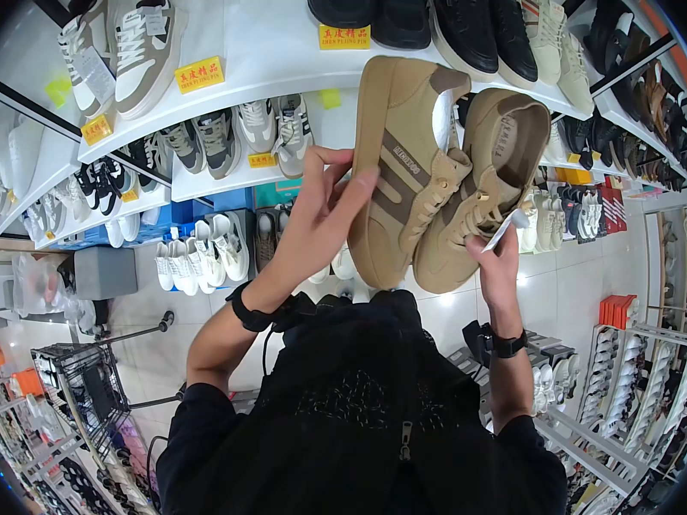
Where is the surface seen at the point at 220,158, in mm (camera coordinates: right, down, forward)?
(-337, -272, 635)

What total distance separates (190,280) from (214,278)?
0.704ft

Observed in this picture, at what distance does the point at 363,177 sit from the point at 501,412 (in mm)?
431

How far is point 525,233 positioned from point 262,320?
1173 mm

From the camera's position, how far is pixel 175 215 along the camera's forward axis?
103.9cm

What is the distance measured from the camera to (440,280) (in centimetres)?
30.9

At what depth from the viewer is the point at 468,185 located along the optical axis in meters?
0.235

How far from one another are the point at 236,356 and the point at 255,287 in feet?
0.457

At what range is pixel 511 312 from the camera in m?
0.299

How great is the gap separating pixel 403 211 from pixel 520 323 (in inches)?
9.53

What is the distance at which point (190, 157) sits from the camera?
0.632 meters

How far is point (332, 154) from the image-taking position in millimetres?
240

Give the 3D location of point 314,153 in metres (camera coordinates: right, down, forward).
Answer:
(-0.027, -0.097, 0.235)

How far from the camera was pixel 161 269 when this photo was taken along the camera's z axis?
1.112 meters

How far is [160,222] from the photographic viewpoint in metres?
1.013

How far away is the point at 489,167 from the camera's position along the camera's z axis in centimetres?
20.8

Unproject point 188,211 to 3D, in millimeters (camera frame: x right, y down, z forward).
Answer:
(-809, -241, 1202)

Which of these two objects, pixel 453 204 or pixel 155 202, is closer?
pixel 453 204

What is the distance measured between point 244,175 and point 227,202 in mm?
399
